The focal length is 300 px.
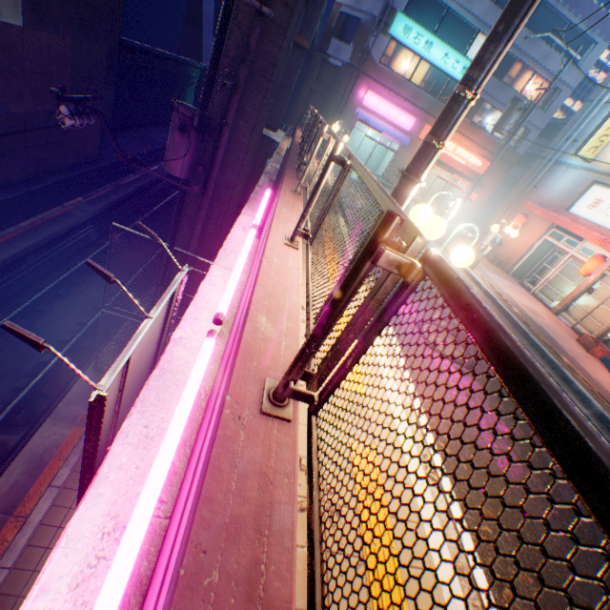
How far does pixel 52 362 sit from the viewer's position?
942 centimetres

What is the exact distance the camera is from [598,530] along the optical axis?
165 inches

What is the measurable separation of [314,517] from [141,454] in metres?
1.37

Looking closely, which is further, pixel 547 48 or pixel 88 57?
pixel 547 48

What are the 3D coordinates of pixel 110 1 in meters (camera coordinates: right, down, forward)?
(-9.72, -15.13, 15.20)

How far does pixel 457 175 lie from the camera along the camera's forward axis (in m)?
26.3

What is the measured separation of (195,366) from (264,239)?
94.2 inches

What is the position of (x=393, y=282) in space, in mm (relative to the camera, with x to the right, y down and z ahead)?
(442, -112, 1530)

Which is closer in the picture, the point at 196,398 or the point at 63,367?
the point at 196,398

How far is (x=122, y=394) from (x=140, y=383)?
1358mm

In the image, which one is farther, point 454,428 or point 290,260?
point 454,428

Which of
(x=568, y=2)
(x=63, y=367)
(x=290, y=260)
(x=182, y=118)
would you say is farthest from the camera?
(x=568, y=2)

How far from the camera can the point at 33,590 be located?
1440 millimetres

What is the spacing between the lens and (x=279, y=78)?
9.88 meters

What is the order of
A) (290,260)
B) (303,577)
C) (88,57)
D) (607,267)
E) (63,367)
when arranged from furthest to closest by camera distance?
1. (88,57)
2. (607,267)
3. (63,367)
4. (290,260)
5. (303,577)

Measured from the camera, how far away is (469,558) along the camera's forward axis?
9.98 feet

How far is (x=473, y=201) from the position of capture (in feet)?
92.1

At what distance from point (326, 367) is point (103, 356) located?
988cm

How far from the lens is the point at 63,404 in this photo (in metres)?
7.88

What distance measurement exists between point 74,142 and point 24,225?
7.38 metres

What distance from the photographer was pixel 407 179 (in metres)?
3.07

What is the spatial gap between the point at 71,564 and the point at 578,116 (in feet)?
79.6

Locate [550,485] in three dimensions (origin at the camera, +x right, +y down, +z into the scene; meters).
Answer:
(0.49, 0.36, 0.60)
